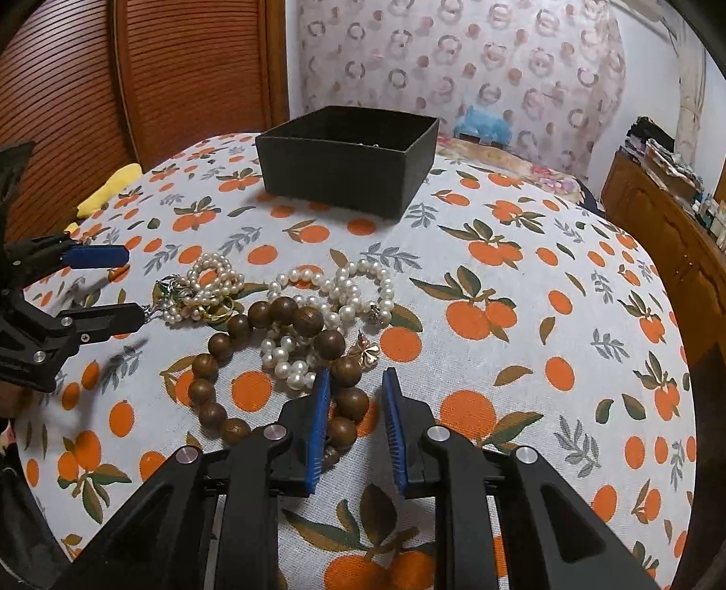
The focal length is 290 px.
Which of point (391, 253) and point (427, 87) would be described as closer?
point (391, 253)

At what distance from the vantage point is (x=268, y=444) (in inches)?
2.67

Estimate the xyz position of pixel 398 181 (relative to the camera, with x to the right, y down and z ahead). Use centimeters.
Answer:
(2.5, -7.8, 18.9)

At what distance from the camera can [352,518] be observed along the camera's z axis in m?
0.088

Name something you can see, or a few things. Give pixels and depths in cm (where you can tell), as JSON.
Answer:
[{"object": "orange-print bedspread", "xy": [523, 281], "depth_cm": 17.7}, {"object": "wooden bead bracelet", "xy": [220, 346]}]

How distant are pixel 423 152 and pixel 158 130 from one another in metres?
0.950

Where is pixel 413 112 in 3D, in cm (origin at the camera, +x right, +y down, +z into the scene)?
(36.4, -129.9, 174.8)

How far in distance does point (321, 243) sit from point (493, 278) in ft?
0.387

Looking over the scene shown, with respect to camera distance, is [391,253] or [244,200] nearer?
[391,253]

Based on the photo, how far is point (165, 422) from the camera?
0.352ft

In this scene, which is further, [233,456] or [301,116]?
[301,116]

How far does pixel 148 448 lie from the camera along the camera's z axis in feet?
0.315

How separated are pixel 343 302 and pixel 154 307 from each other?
125mm

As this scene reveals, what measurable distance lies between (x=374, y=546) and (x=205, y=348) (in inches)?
4.97

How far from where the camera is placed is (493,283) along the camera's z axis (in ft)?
0.570

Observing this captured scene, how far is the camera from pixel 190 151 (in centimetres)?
36.4

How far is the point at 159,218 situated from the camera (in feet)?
0.750

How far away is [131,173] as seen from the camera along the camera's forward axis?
48.8 centimetres
